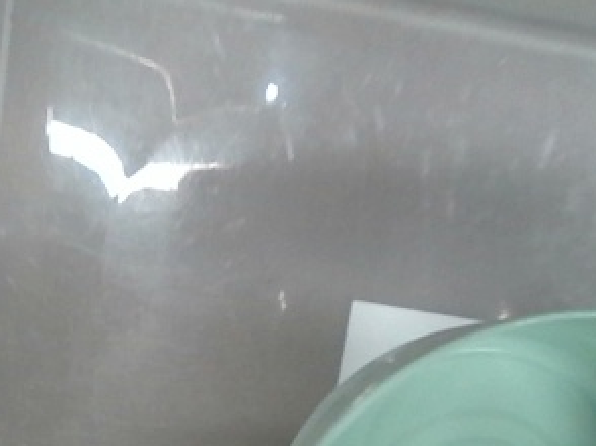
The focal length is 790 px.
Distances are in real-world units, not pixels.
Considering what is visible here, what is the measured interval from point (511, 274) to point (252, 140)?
0.305 feet

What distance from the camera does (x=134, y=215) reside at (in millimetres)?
250

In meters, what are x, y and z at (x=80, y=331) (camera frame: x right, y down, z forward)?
(-0.070, 0.035, 0.251)

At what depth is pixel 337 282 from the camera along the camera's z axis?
0.827 feet

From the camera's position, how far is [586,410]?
187mm

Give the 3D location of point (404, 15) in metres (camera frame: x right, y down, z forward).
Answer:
(0.032, -0.062, 0.248)

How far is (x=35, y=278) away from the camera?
250 mm

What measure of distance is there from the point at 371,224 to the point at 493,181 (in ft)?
0.13

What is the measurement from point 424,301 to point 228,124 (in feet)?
0.27

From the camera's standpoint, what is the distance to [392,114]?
0.25 meters

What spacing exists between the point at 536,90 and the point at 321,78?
67mm

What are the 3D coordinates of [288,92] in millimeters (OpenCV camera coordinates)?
(-3, -40, 249)

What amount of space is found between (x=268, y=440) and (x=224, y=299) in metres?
0.05

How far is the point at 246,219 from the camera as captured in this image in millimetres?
250

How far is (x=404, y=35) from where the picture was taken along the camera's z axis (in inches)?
9.79

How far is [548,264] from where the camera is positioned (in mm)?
253

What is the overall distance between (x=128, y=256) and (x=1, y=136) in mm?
53

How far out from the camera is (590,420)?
187 mm
